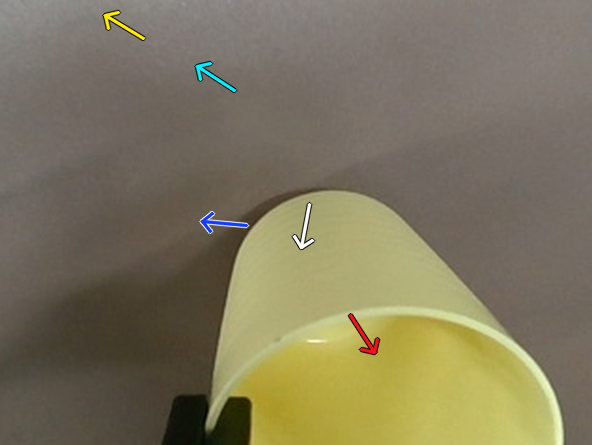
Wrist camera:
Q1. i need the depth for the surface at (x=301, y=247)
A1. ~7 inches

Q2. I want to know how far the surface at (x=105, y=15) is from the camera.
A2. ~8 inches

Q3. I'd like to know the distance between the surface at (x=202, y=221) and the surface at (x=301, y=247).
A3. ~2 inches

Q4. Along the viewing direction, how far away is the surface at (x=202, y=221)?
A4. ~9 inches

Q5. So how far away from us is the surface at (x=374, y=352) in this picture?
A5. ~9 inches

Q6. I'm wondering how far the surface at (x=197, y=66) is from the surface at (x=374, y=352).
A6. ~4 inches

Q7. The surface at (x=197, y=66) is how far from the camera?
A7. ~8 inches

